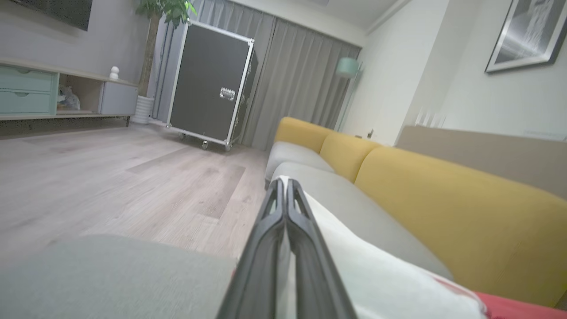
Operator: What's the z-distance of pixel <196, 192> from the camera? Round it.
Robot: 57 in from the camera.
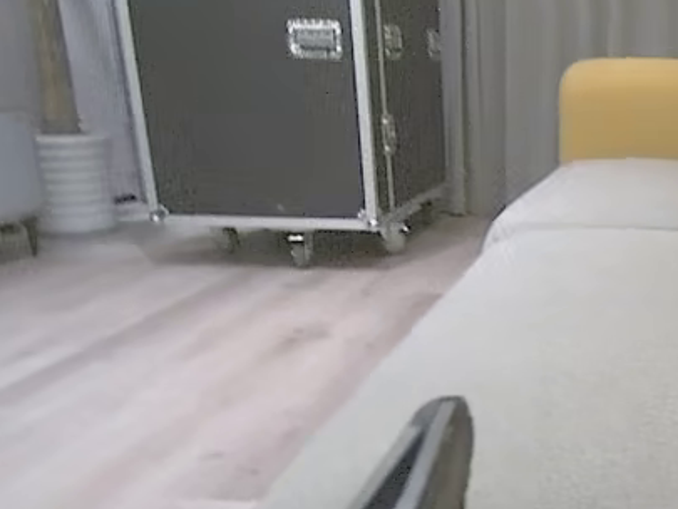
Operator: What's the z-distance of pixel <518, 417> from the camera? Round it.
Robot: 26 in from the camera.
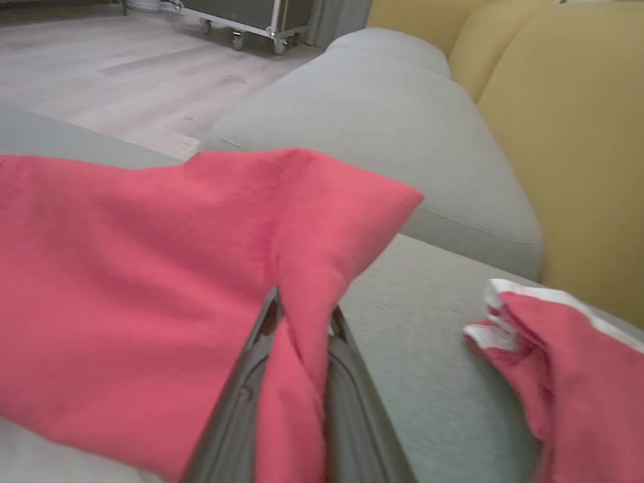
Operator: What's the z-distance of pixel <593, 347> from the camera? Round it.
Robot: 8 in from the camera.
